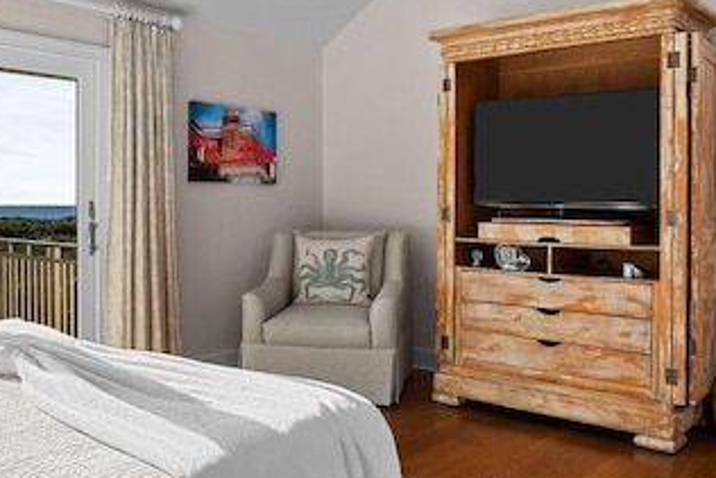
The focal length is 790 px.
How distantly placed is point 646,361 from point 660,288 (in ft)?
1.11

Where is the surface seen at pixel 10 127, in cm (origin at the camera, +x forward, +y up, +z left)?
(383, 57, 178)

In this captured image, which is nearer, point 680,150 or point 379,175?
point 680,150

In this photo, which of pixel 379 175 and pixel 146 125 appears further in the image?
pixel 379 175

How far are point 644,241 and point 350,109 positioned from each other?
2100 millimetres

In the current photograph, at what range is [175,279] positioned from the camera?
435 centimetres

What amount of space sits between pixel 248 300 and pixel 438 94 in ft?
5.36

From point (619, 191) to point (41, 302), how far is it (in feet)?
9.90

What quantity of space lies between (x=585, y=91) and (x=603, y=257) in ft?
2.99

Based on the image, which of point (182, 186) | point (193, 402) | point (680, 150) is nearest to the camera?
point (193, 402)

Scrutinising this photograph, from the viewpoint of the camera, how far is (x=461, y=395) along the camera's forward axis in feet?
14.1

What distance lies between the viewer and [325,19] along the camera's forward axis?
203 inches

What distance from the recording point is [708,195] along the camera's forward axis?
12.7 ft

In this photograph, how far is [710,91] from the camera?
12.8ft

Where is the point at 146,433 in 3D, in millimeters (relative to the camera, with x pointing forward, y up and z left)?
(1496, -369, 406)

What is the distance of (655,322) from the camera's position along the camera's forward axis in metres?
3.77

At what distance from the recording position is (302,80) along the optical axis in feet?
17.4

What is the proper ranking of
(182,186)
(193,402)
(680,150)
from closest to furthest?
(193,402), (680,150), (182,186)

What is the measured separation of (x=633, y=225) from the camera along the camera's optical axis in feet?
13.1

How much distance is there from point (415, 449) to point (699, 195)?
1727 millimetres

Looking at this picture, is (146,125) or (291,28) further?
(291,28)

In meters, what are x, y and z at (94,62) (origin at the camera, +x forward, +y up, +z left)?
(4.08, 0.96, 1.43)

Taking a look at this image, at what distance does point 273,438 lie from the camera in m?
1.54
